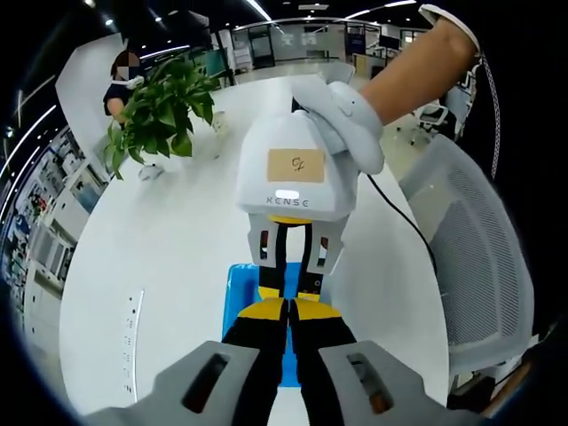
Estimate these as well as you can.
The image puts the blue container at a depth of 266 millimeters.
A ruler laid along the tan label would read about 25 millimeters.
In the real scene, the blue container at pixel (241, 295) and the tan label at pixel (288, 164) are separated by 246 millimeters, point to point.
